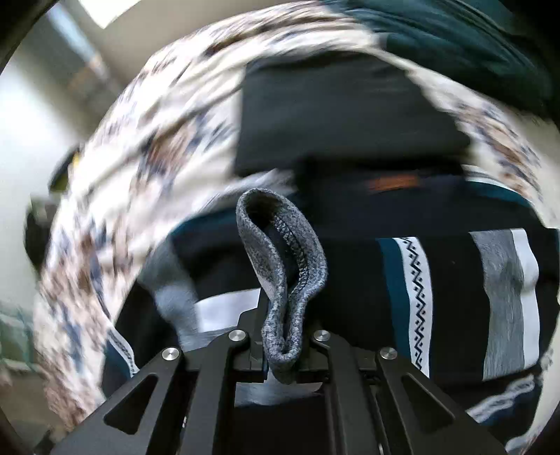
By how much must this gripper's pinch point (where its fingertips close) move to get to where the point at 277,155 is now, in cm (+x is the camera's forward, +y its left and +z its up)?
(10.6, 0.7, 13.0)

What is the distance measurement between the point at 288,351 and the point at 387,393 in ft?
0.132

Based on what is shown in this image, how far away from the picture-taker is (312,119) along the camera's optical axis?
241mm

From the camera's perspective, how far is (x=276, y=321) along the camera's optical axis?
0.269ft

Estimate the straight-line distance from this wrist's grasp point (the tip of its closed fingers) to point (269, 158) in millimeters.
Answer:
167

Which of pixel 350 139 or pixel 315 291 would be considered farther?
pixel 350 139

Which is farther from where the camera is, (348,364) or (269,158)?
(269,158)

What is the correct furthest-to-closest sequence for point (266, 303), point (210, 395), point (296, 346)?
point (266, 303) → point (296, 346) → point (210, 395)

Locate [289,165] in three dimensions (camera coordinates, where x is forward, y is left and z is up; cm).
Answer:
(22.9, -0.8, 7.9)

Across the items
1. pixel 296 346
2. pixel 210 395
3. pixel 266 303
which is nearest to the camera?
pixel 210 395

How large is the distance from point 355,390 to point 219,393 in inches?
1.63

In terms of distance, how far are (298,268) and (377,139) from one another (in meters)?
0.200

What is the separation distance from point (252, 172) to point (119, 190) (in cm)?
26.2

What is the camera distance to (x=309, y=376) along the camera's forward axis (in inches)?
2.72

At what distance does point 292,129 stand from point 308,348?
0.239 meters

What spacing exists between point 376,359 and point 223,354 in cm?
5.8

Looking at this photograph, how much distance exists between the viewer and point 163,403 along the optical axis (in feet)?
0.144

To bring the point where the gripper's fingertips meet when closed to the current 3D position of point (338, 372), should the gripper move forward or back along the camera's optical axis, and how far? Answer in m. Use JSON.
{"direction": "back", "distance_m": 0.069}

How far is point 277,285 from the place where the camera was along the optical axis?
0.094m

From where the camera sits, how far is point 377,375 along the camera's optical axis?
0.062 m

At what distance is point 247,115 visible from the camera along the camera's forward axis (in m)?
0.270

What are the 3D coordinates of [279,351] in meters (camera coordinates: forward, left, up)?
(0.071, 0.001, -0.042)

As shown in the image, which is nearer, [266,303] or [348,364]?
[348,364]

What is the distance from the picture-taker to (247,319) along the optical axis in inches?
3.73

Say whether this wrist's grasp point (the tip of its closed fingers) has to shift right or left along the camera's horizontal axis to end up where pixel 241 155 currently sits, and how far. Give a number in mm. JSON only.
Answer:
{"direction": "left", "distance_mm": 51}

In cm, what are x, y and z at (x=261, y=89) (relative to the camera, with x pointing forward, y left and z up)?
(28.7, 3.4, 23.8)

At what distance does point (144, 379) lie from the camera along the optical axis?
0.052m
